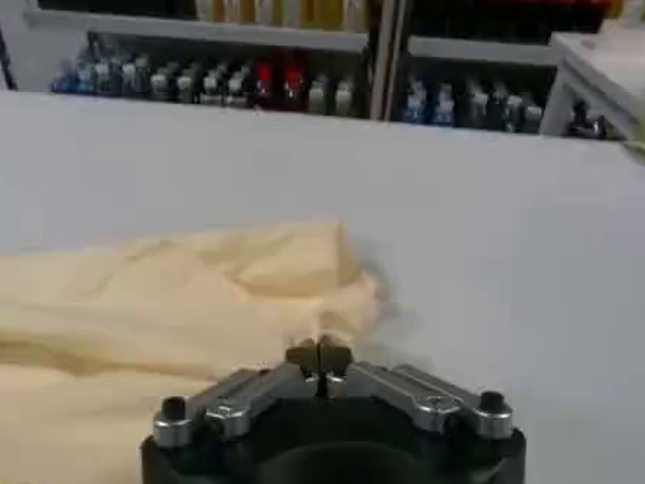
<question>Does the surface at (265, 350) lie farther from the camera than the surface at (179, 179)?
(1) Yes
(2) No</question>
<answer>(2) No</answer>
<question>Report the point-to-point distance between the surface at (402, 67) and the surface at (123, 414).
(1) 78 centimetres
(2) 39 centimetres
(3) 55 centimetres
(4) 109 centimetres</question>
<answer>(4) 109 centimetres</answer>
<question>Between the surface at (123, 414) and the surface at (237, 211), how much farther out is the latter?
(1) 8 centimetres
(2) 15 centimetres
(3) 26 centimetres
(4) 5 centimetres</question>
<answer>(2) 15 centimetres</answer>
